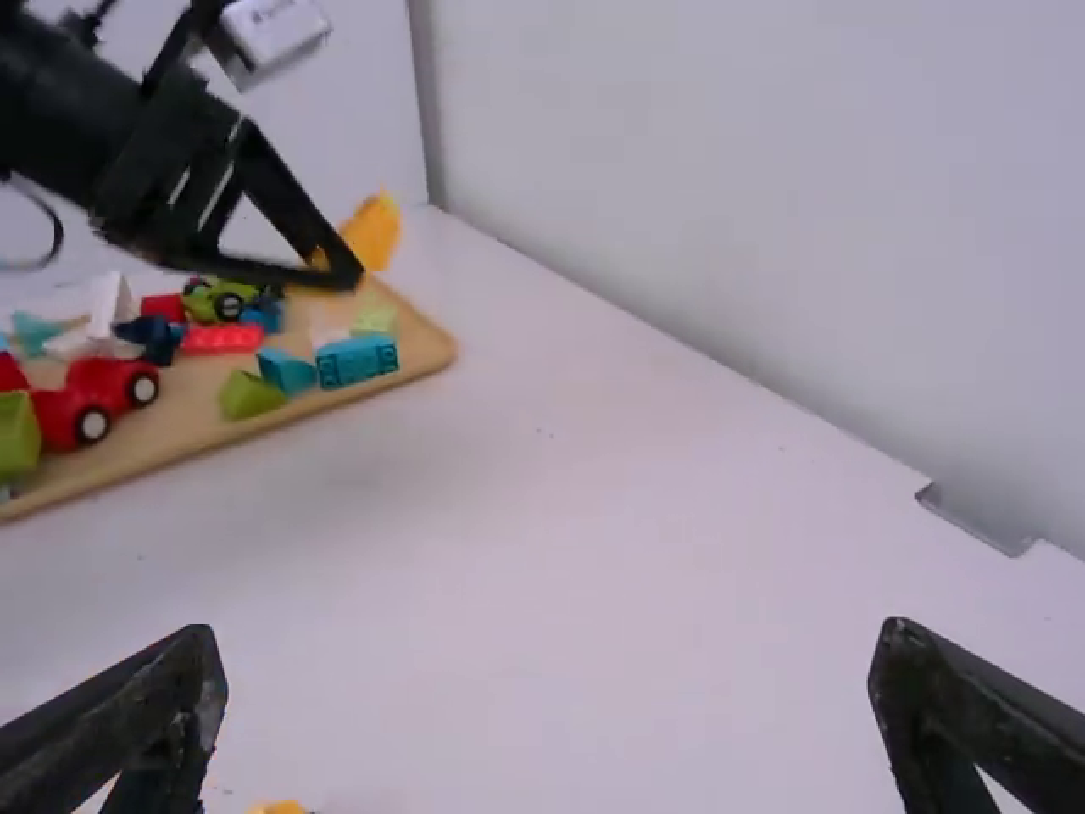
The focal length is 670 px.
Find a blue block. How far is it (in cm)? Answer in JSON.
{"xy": [356, 360], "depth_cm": 51.9}
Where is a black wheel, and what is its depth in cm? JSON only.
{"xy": [92, 423], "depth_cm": 46.3}
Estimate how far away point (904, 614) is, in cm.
35.4
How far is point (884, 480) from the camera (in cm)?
44.4
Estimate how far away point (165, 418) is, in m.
0.497
